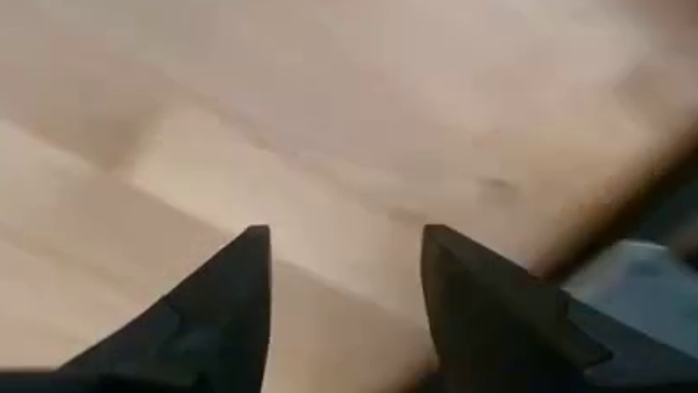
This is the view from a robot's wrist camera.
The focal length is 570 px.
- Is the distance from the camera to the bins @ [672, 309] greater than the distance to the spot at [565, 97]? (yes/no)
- yes
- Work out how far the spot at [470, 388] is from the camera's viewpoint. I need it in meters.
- I'd say 0.102m.
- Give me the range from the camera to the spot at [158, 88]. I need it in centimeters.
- The camera is 20.2cm from the spot at [158, 88].
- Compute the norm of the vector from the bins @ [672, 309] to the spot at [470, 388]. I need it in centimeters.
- Somewhere around 22.3cm.
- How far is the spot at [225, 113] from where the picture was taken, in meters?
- About 0.212m from the camera.
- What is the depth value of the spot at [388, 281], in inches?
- Around 10.9in.
